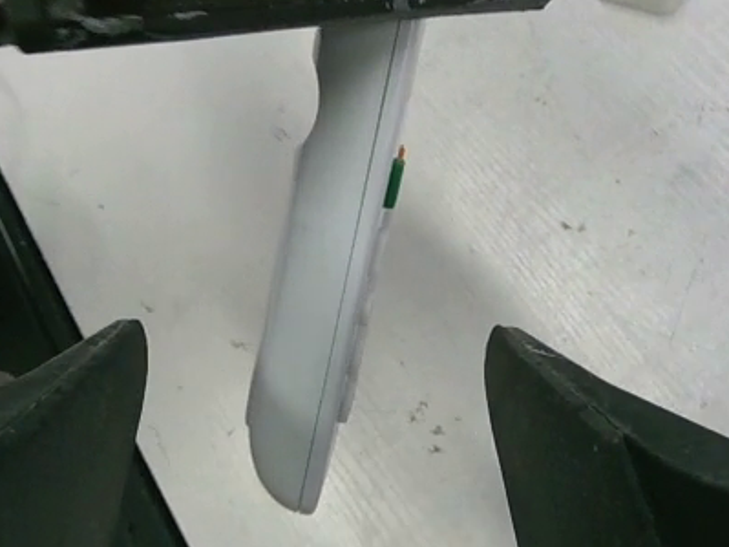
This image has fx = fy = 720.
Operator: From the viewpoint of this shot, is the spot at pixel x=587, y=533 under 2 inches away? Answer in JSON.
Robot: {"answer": false}
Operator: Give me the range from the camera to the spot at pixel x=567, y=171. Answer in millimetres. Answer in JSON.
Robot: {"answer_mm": 313}
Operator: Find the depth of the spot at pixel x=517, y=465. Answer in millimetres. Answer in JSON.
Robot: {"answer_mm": 128}
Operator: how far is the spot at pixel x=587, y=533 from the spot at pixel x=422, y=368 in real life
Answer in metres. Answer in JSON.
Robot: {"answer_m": 0.212}
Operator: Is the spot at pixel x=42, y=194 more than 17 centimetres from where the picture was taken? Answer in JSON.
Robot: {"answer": true}
